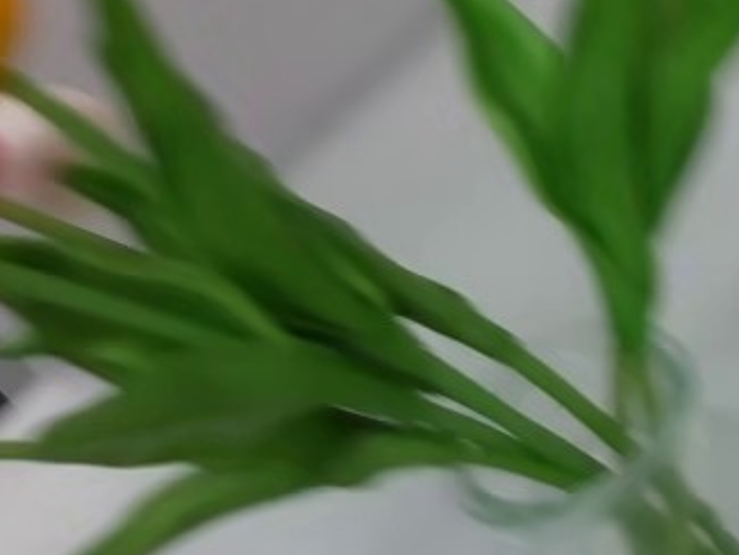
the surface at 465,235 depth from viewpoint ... 68.1 cm
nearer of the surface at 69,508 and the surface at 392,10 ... the surface at 69,508
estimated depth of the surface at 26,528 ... 62.9 cm
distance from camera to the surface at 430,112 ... 77.9 cm
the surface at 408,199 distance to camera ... 73.1 cm
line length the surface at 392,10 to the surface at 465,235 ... 29.5 cm
